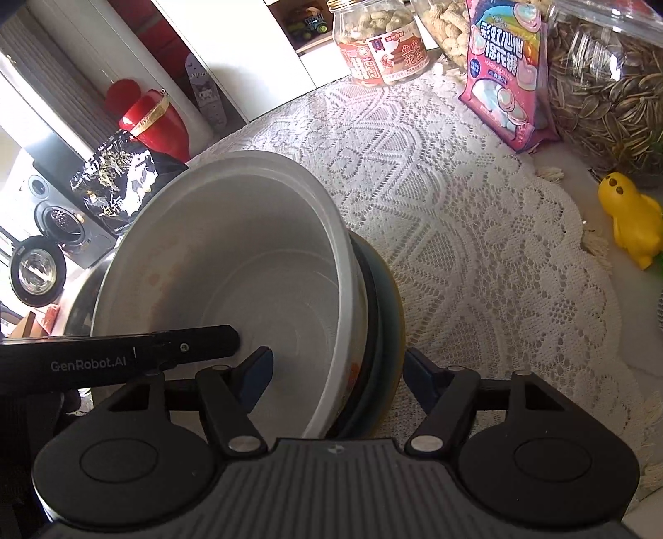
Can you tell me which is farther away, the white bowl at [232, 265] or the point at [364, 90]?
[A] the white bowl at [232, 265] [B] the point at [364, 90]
[B]
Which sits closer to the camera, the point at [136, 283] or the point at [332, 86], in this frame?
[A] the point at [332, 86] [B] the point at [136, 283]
[B]
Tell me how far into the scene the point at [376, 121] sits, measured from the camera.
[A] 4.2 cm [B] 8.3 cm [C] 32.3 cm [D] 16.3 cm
[C]
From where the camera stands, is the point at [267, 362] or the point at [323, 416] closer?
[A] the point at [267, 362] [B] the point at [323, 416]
[B]
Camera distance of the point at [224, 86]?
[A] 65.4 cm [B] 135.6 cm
[B]
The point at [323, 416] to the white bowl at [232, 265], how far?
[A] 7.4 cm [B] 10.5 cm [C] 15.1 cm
[B]
